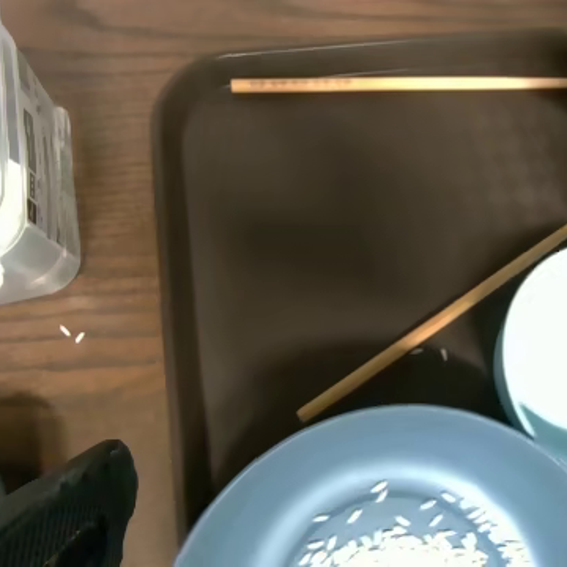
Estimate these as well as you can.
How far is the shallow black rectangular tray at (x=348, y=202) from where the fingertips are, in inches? Approximately 8.5 inches.
